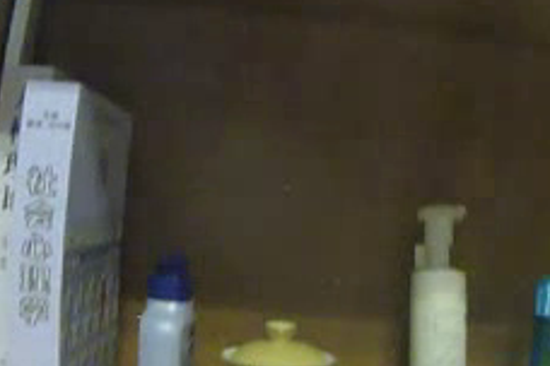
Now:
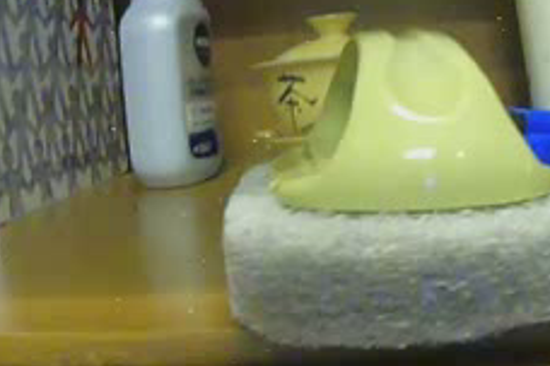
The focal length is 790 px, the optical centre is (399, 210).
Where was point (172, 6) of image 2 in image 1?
[176, 316]
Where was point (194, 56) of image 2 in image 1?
[187, 351]
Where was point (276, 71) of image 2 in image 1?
[239, 365]
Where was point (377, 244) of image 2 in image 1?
out of view
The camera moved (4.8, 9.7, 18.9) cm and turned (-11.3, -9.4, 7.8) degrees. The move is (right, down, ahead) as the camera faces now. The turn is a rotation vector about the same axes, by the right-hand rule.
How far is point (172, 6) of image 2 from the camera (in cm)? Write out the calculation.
In image 1: (176, 316)
Lens distortion: too large to triangulate
Estimated depth ≈ 34.1 cm
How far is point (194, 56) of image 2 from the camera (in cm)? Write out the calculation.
In image 1: (187, 351)
Lens distortion: too large to triangulate
Estimated depth ≈ 35.2 cm
